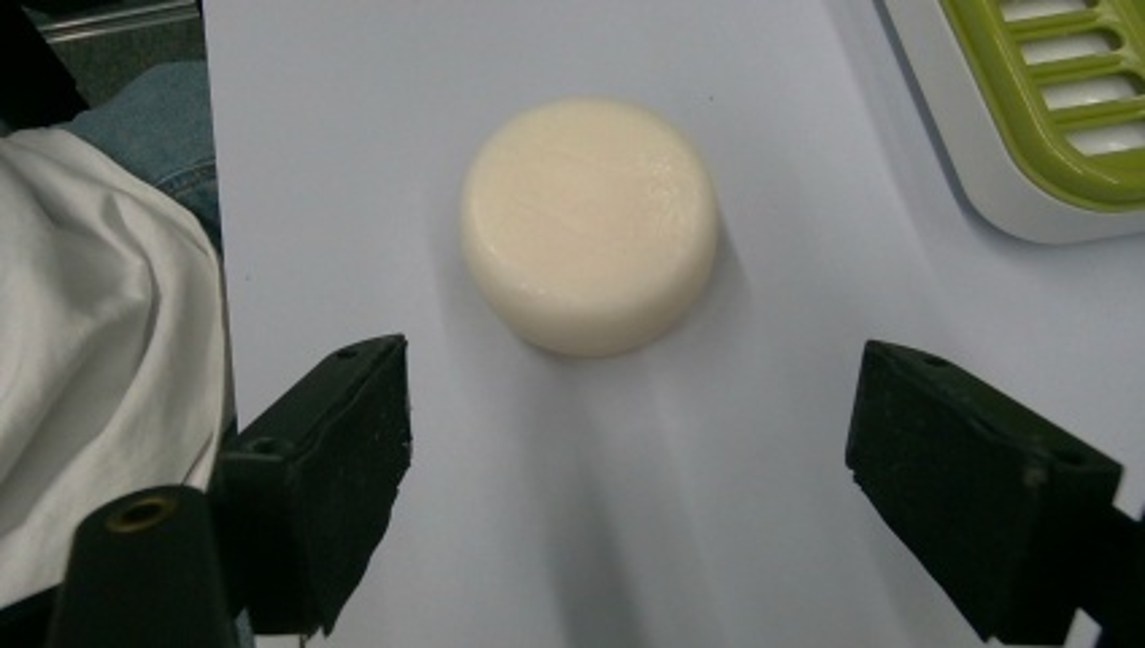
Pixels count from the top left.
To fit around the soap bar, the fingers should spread 0.06 metres.
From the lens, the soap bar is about 0.14 metres away.
